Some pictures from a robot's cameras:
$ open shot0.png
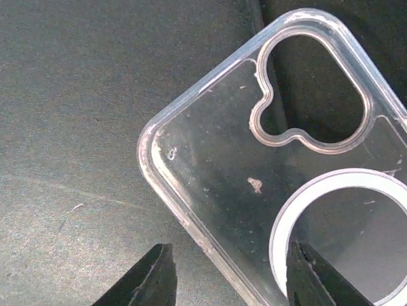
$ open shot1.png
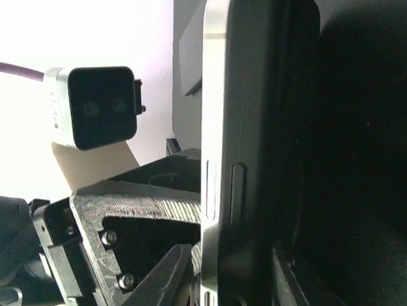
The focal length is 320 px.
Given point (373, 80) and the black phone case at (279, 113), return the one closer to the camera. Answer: the black phone case at (279, 113)
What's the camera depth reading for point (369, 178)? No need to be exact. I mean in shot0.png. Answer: 11 centimetres
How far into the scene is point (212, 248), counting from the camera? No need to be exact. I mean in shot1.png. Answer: 9 centimetres
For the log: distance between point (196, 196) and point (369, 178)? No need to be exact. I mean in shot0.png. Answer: 6 centimetres
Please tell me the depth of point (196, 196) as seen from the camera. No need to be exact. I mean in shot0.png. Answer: 12 centimetres
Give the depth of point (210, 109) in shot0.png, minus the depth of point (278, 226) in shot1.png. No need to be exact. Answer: 3 centimetres
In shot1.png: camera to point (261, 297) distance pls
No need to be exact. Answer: 9 centimetres
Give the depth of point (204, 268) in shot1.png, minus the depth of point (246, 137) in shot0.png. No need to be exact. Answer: -3 centimetres
